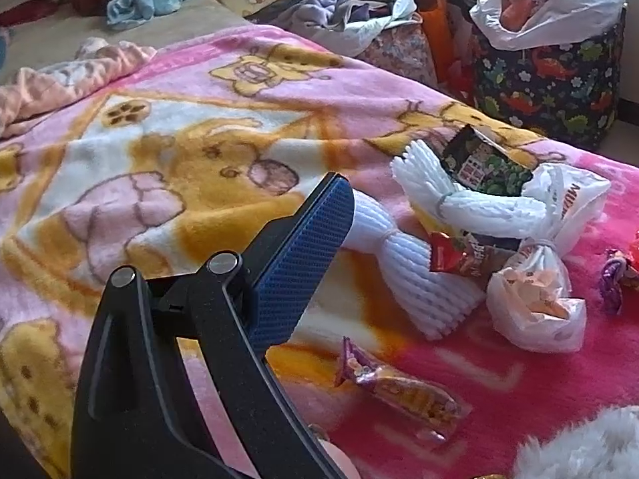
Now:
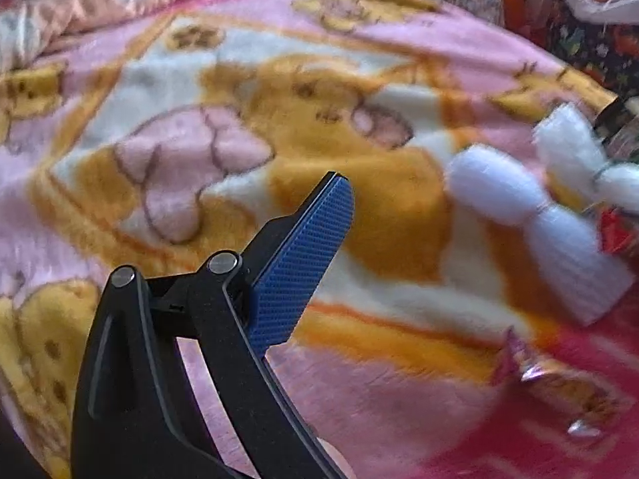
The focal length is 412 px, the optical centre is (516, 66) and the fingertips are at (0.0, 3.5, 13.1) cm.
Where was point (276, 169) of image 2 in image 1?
[184, 220]
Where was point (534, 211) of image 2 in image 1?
[381, 238]
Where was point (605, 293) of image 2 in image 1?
[445, 309]
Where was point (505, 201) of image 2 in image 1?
[358, 232]
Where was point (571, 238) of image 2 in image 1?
[412, 260]
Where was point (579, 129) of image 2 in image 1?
[428, 160]
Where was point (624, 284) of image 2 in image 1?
[469, 301]
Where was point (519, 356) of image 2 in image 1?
[352, 362]
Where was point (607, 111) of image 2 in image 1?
[456, 140]
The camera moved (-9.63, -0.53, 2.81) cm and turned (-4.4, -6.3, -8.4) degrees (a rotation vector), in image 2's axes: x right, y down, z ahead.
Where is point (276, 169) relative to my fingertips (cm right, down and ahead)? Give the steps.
Match in image 1: (184, 220)
Lens distortion: too large to triangulate
Depth ≈ 26.2 cm
Right of the camera ≈ -17.8 cm
Down from the camera ≈ 7.6 cm
From the fingertips = (right, down, depth) - fingertips = (-17.8, 7.6, 26.2) - (0.0, 3.5, 13.1) = (-17.8, 4.1, 13.1) cm
Would closing now pinch that exact spot? no
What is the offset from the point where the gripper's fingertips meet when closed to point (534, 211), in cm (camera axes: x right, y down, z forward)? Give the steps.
Match in image 1: (381, 238)
Lens distortion: too large to triangulate
Depth ≈ 26.1 cm
Right of the camera ≈ 1.2 cm
Down from the camera ≈ 9.6 cm
From the fingertips = (right, down, depth) - fingertips = (1.2, 9.6, 26.1) - (0.0, 3.5, 13.1) = (1.2, 6.1, 13.0) cm
Would closing now pinch that exact spot? no
